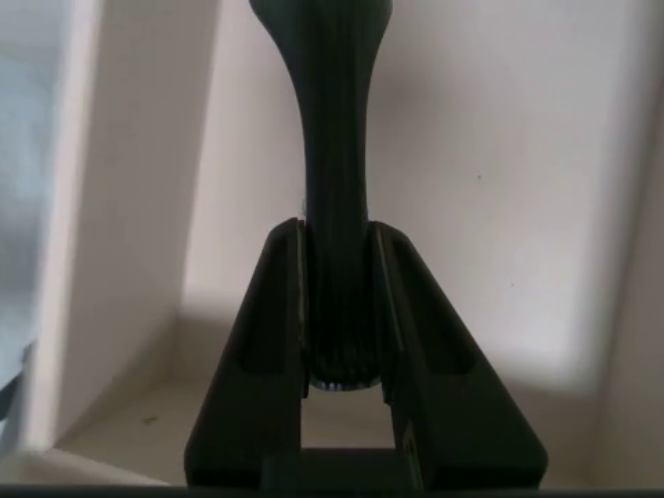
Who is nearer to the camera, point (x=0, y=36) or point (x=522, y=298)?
Point (x=522, y=298).

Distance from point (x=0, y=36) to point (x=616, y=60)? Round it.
0.70 m.

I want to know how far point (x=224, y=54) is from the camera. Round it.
0.37 m.

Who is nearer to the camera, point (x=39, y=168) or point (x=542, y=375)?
Point (x=542, y=375).

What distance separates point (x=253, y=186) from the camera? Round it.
0.38 m.

